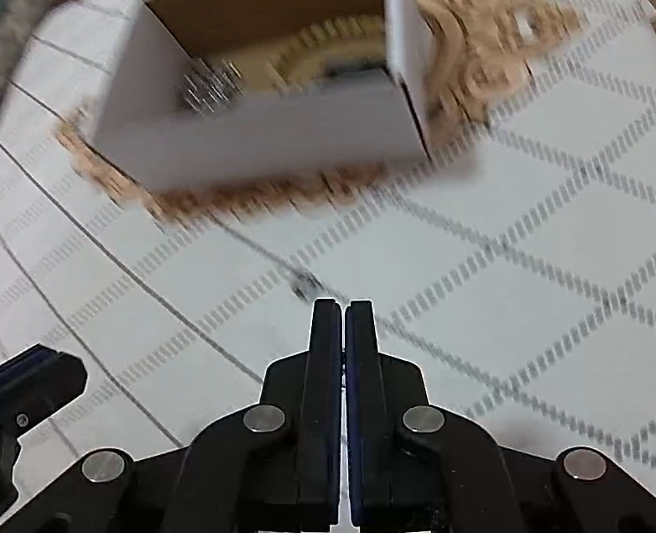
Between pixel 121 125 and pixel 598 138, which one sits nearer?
pixel 598 138

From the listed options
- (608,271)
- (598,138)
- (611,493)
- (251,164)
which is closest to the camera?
(611,493)

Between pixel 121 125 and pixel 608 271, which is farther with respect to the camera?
pixel 121 125

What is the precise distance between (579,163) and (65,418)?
0.334m

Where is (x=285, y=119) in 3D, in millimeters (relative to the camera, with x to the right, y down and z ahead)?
(-20, -68, 236)

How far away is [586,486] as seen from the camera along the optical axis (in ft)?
0.215

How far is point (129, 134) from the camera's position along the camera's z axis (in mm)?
252

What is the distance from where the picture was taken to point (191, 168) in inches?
11.26

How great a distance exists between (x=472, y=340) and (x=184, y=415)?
0.154m

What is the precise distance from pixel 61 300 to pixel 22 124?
0.699 ft

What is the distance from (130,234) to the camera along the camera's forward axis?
321 millimetres

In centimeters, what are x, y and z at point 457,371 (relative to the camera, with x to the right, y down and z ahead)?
(5.8, 4.9, 22.7)

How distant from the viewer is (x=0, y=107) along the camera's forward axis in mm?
565

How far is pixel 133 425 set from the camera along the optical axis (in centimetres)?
27.3

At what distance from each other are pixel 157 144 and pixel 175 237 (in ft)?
0.215

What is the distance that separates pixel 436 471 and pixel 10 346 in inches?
14.03

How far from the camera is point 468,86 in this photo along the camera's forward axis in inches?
10.72

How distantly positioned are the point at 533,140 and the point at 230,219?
175mm

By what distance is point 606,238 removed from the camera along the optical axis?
8.65 inches

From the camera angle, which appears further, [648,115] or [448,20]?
[448,20]

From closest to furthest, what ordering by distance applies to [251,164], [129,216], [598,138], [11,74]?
[598,138] < [251,164] < [129,216] < [11,74]

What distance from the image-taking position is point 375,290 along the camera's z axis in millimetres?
253

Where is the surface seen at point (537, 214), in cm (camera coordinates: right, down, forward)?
(10.2, -2.3, 23.6)
